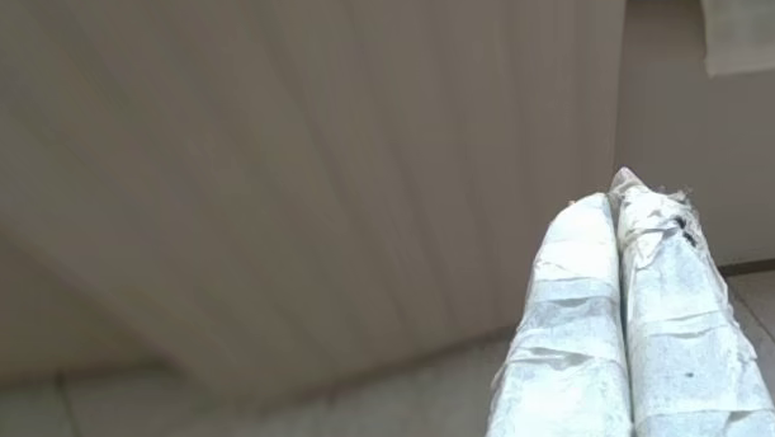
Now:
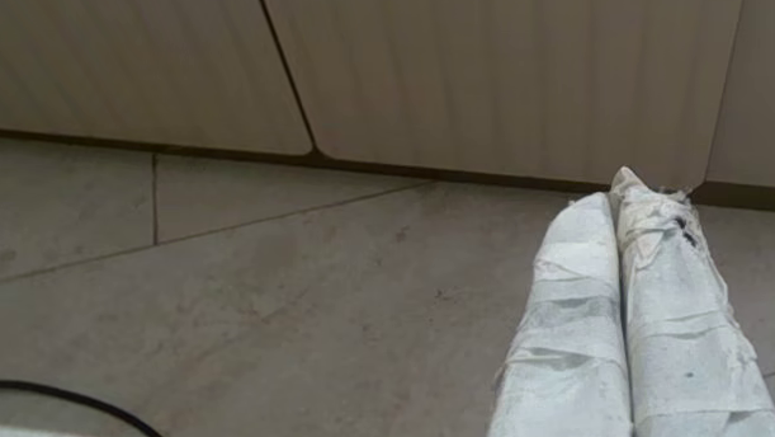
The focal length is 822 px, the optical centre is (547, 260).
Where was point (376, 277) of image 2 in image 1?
out of view
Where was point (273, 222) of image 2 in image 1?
[203, 418]
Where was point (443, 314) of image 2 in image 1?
out of view
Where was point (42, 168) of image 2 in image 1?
out of view
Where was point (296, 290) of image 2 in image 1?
out of view
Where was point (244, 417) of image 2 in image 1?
out of view
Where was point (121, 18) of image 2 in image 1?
out of view
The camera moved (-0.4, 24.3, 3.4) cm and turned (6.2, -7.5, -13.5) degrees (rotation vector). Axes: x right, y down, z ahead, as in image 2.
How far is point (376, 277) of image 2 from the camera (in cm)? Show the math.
In image 1: out of view, so can't triangulate
Depth ≈ 88.5 cm
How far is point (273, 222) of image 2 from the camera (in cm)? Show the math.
In image 1: (203, 418)
Lens distortion: small
Corrected for the turn = (203, 418) rotated by (-6.2, 7.5, 13.5) degrees = (281, 431)
Shift in y = 431 − 222 = 209 px
Pixels from centre = 431 − 260 = 171 px
Depth = (focal length × move down − pixels from centre × move ahead) ÷ shift = (822 × 24.3 − 171 × 3.4) ÷ 209 = (19974.6 − 581.4) ÷ 209 = 19393.2 ÷ 209 = 92.8 cm
